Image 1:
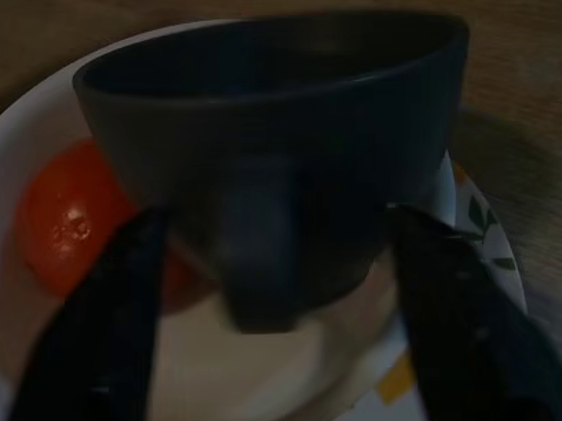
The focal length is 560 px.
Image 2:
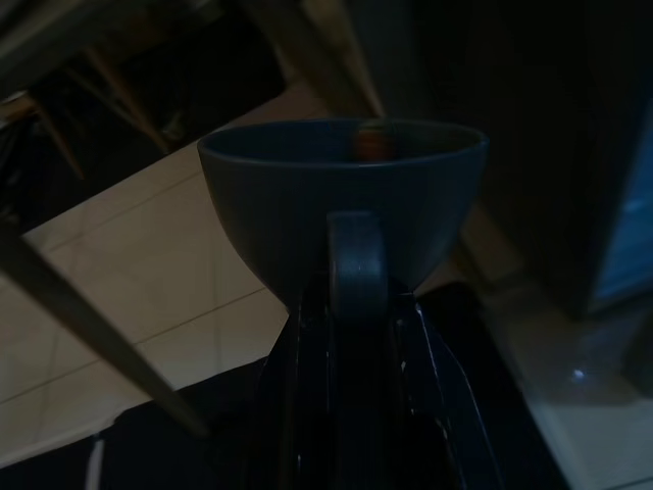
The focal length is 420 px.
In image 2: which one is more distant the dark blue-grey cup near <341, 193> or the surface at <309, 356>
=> The dark blue-grey cup near <341, 193>.
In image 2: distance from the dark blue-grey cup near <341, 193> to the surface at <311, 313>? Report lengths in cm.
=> 3.2 centimetres.
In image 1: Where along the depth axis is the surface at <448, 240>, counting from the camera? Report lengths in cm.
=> 9.2 centimetres.
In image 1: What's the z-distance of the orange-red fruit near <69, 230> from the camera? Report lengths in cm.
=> 15.7 centimetres.
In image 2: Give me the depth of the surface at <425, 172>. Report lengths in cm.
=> 10.3 centimetres.
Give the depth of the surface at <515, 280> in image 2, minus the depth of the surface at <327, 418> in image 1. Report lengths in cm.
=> 65.2 centimetres.
